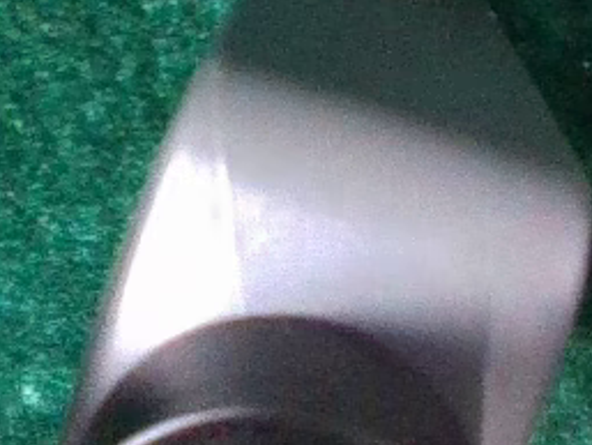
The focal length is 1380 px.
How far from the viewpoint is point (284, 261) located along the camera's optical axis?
0.339 ft

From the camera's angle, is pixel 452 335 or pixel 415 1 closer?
pixel 452 335

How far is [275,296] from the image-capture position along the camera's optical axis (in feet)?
0.34

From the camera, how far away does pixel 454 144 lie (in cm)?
10.8

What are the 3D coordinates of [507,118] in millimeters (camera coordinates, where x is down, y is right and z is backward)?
(-9, 18, -118)

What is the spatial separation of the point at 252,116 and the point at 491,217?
0.02m

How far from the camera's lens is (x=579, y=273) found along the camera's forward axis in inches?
4.18

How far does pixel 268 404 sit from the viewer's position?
0.09m

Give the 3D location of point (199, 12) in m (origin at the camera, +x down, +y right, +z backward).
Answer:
(-0.030, -0.014, -0.200)

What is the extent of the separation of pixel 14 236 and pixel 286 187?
117 millimetres

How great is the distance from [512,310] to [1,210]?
0.402ft

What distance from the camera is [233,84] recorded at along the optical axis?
106 millimetres

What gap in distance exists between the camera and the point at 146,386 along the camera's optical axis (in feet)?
0.32

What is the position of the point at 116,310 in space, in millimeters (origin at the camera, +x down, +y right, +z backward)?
(7, -14, -104)

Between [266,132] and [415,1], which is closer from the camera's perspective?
[266,132]

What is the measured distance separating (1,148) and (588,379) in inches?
3.76

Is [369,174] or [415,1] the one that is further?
[415,1]

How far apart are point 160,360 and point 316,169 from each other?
18mm

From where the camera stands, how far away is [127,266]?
104mm

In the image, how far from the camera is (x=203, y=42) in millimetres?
202
